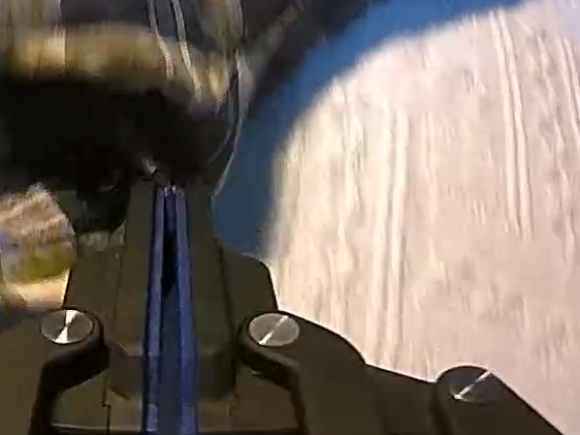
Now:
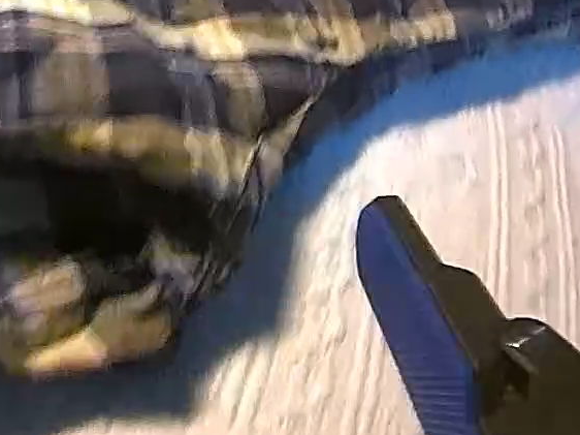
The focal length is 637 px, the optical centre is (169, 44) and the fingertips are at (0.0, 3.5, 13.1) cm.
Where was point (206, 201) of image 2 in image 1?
[182, 117]
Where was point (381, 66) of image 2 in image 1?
out of view
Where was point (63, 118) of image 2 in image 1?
[11, 31]
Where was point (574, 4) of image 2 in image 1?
out of view
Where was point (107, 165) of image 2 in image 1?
[65, 80]
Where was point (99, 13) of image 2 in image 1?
out of view
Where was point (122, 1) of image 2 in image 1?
out of view
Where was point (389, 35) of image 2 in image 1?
out of view
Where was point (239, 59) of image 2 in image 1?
out of view
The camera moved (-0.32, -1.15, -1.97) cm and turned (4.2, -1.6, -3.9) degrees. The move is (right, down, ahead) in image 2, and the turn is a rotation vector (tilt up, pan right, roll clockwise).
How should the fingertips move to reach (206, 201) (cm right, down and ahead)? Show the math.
In image 1: (182, 117)
Lens distortion: too large to triangulate
Estimated depth ≈ 13.9 cm
Right of the camera = (x - centre x) × depth / focal length = (206 - 169) × 13.9 / 637 = 0.8 cm
Down from the camera = (y - centre y) × depth / focal length = (201 - 44) × 13.9 / 637 = 3.4 cm
Offset = (right, down, depth) - fingertips = (0.8, 3.4, 13.9) - (0.0, 3.5, 13.1) = (0.8, -0.1, 0.8) cm
Between the fingers? maybe
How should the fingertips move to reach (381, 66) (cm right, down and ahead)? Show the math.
In image 1: out of view, so can't triangulate
Estimated depth ≈ 18.8 cm
Right of the camera ≈ 6.5 cm
Down from the camera ≈ 0.7 cm
Offset = (right, down, depth) - fingertips = (6.5, 0.7, 18.8) - (0.0, 3.5, 13.1) = (6.5, -2.8, 5.7) cm
Between the fingers? no
